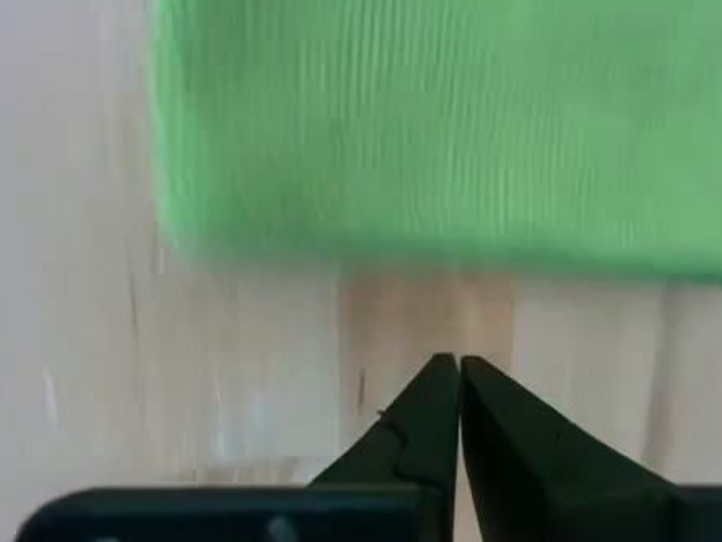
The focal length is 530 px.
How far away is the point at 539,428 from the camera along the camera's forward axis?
0.07 meters

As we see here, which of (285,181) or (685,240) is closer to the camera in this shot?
(285,181)

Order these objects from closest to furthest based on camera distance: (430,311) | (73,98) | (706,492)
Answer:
(706,492)
(73,98)
(430,311)

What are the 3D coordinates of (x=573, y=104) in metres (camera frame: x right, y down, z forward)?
(0.045, -0.035, 0.109)

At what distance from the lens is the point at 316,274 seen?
0.370 feet

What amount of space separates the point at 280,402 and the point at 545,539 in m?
0.07

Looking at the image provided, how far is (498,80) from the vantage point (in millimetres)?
105

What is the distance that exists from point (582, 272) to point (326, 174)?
0.07m

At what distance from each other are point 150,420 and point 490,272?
0.263ft

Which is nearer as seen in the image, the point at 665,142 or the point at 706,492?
the point at 706,492

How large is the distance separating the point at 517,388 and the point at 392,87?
0.196 feet

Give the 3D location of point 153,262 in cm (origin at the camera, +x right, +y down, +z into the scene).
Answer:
(-4.0, -0.2, 10.6)

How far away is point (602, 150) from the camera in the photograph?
0.11m

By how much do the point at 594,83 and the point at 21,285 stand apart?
0.12 meters

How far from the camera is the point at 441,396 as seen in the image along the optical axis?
82 millimetres

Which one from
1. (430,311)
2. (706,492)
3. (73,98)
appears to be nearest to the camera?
(706,492)

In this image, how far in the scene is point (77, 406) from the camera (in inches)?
4.30

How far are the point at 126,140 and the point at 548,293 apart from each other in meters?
0.10

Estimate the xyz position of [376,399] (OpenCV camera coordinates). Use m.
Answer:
(0.004, 0.030, 0.121)

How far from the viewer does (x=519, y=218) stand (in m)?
0.11

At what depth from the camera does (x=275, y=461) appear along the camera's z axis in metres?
0.12

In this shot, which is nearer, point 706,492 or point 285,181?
point 706,492

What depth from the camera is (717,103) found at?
0.378 ft
